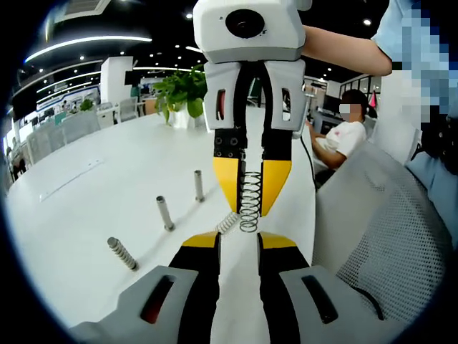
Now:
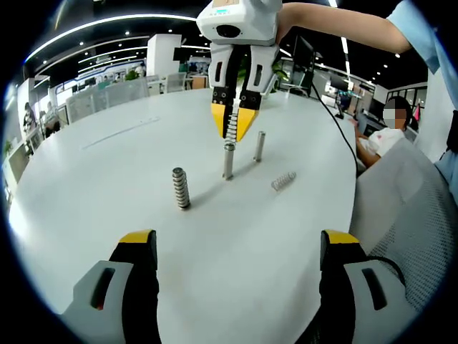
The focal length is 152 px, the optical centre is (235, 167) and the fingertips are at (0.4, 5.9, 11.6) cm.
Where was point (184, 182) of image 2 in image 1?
[123, 249]
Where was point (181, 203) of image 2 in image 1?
[129, 266]
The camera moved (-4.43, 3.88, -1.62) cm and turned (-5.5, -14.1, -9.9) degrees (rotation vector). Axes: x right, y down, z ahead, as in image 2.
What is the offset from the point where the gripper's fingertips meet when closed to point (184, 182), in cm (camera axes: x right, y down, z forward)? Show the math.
In image 1: (123, 249)
Lens distortion: too large to triangulate
Estimated depth ≈ 15.9 cm
Right of the camera ≈ -5.5 cm
Down from the camera ≈ 1.6 cm
From the fingertips = (right, down, depth) - fingertips = (-5.5, 1.6, 15.9) - (0.4, 5.9, 11.6) = (-5.9, -4.3, 4.3) cm
Between the fingers? no
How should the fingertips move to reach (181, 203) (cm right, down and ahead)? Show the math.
In image 1: (129, 266)
Lens distortion: too large to triangulate
Estimated depth ≈ 17.2 cm
Right of the camera ≈ -6.5 cm
Down from the camera ≈ 4.4 cm
From the fingertips = (right, down, depth) - fingertips = (-6.5, 4.4, 17.2) - (0.4, 5.9, 11.6) = (-6.9, -1.5, 5.6) cm
Between the fingers? no
